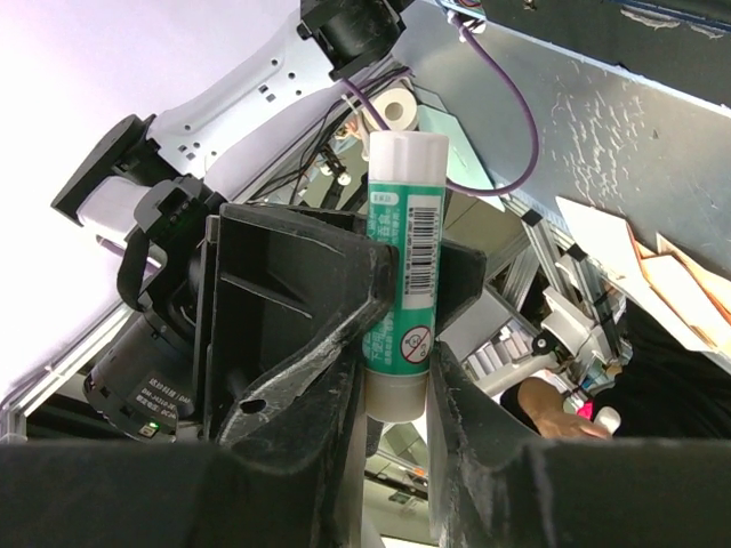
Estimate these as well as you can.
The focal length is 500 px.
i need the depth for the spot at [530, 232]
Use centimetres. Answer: approximately 84.7 centimetres
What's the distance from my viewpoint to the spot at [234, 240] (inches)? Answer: approximately 6.1 inches
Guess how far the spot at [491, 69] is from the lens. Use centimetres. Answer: approximately 56.1 centimetres
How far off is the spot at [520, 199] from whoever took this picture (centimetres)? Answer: approximately 83.5 centimetres
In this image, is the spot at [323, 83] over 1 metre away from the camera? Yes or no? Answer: no
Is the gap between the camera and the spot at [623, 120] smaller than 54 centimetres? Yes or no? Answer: yes
